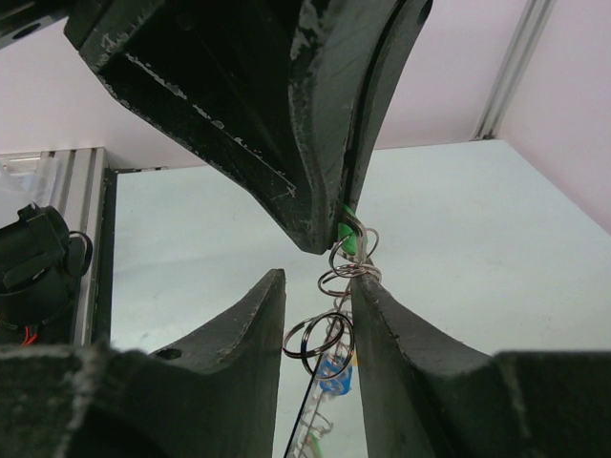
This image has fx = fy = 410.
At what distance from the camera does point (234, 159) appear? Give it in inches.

~4.5 inches.

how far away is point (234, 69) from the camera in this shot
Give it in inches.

~3.4 inches.

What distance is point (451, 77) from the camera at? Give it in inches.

~29.5 inches.

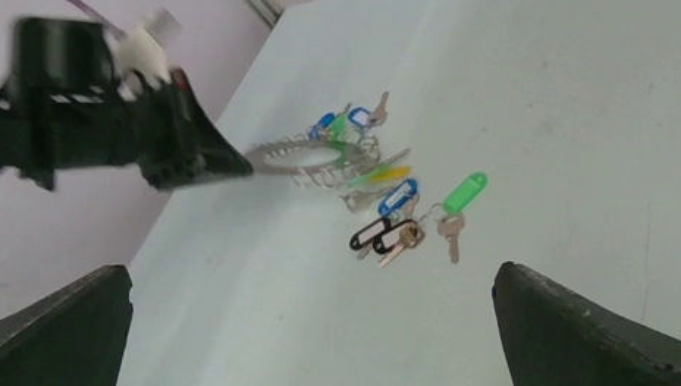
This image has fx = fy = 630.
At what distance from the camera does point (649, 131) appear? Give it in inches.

~20.2 inches.

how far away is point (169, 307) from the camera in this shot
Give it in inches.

~30.1 inches.

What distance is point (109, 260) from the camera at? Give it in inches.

~36.6 inches.

